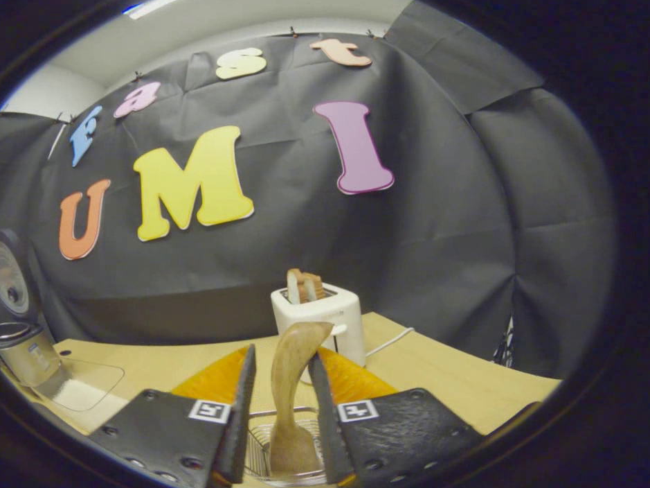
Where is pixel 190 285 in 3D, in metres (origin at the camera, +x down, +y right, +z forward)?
(0.114, -0.335, 0.489)

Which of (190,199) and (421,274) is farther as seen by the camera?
(421,274)

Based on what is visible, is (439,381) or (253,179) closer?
(439,381)

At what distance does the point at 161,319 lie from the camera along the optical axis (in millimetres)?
479

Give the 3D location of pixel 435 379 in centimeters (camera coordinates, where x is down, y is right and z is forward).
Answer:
(23.2, 19.3, 27.1)

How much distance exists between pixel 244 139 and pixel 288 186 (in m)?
0.201

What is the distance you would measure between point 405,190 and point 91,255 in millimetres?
986

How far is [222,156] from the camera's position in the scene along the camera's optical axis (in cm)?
51.4

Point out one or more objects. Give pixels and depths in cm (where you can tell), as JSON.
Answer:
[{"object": "cooker", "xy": [21, 348]}, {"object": "white toaster", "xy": [316, 315], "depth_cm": 31.4}, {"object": "wire chopstick holder", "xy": [260, 454]}, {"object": "wooden spoon", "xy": [293, 380]}]

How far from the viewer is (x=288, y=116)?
551 mm

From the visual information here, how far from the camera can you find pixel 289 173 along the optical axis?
528 millimetres

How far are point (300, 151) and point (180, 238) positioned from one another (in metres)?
0.396

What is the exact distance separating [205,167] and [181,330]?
1.702ft

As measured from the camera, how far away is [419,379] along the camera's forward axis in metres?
0.282

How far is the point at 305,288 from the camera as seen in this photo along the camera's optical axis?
410mm

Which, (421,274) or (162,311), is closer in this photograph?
(162,311)

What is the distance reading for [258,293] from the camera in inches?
20.74

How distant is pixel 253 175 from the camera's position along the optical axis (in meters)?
0.519
